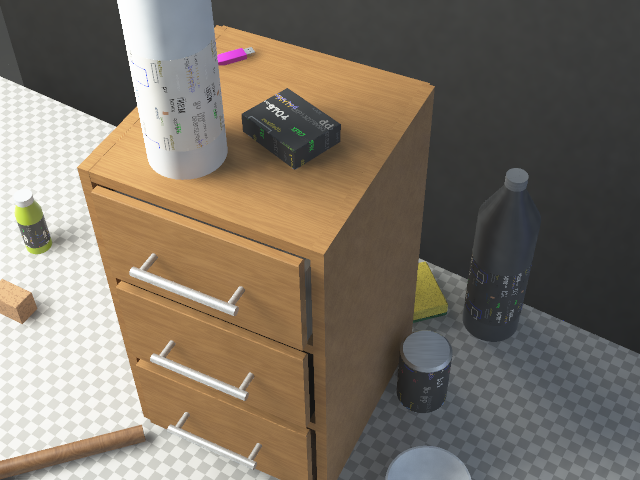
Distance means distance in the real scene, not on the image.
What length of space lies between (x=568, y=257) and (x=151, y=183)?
3.468ft

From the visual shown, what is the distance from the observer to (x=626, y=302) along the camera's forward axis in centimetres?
182.4

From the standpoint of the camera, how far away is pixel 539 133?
5.503 feet

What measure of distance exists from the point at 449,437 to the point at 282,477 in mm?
250

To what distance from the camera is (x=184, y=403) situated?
1272 millimetres

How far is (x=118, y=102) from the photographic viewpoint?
2.33 metres

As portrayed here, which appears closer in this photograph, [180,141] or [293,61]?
[180,141]

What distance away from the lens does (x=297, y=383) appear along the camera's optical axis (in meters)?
1.10

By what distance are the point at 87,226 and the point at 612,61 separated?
0.92 m

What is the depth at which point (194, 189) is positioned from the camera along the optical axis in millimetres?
1005

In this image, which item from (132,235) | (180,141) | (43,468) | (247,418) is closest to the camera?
(180,141)

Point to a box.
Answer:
(291, 128)

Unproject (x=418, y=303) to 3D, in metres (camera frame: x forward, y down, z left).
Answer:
(1.495, 0.100, -0.156)

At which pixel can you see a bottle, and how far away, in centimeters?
(501, 260), 133.9 centimeters

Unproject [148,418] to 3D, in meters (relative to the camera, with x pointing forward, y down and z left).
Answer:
(1.384, 0.261, 0.251)

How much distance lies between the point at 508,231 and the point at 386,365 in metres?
0.26

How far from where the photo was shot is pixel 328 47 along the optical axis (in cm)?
182.4

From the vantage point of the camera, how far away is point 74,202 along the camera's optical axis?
5.579 feet

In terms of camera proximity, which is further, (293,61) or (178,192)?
(293,61)
